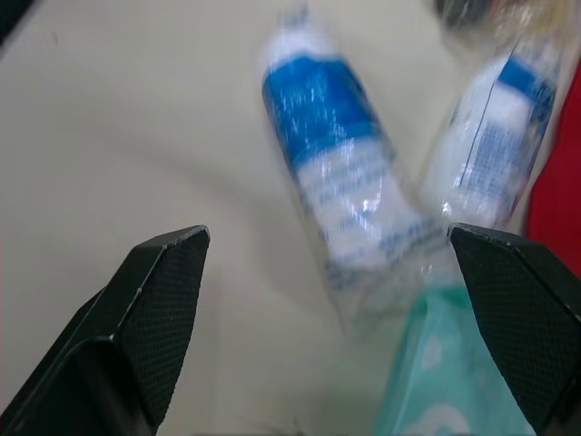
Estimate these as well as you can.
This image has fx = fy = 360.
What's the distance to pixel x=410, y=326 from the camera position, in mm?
The camera is separated from pixel x=410, y=326 by 116mm.
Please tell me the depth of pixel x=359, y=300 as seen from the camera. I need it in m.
The depth of pixel x=359, y=300 is 0.119m.
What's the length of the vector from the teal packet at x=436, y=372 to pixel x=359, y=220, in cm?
The estimated distance from pixel x=359, y=220 to the teal packet at x=436, y=372 is 5.4cm.
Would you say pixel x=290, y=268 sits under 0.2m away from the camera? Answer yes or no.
yes
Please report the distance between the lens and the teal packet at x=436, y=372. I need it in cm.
The estimated depth of the teal packet at x=436, y=372 from the camera is 11.0cm.
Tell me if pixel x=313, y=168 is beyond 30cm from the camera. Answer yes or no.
no
